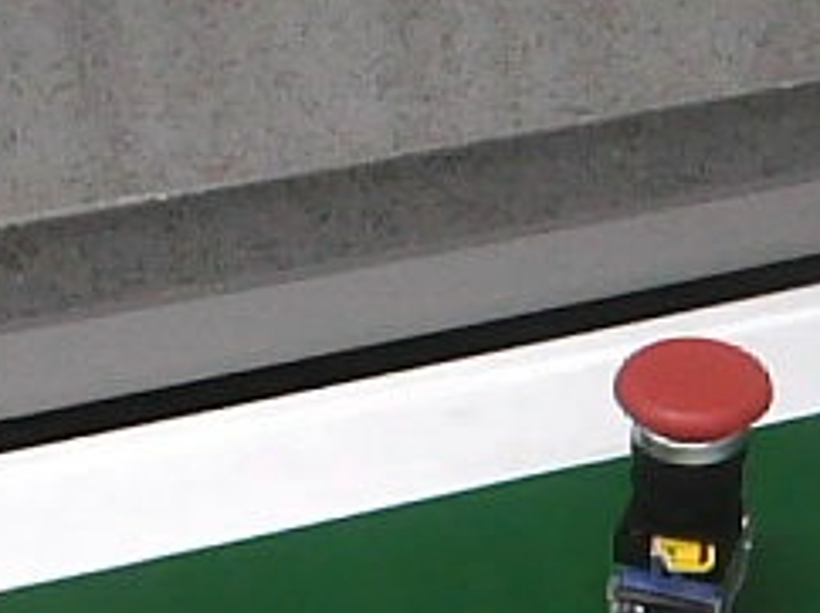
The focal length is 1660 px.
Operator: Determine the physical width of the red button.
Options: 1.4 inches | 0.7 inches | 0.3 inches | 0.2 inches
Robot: 1.4 inches
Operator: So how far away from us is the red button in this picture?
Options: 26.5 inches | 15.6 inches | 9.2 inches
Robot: 15.6 inches
